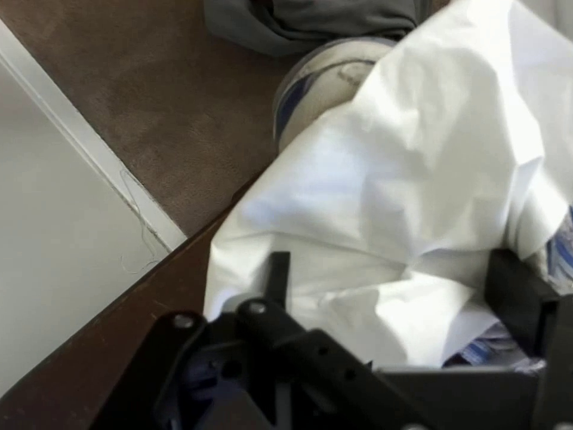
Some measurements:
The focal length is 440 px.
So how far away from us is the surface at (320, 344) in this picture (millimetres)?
approx. 95 millimetres
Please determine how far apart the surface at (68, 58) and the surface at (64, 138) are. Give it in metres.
approx. 0.202 metres
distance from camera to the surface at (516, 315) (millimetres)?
approx. 139 millimetres
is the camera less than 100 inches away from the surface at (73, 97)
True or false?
true
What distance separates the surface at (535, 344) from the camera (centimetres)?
approx. 12.8 centimetres
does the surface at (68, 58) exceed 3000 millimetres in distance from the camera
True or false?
false
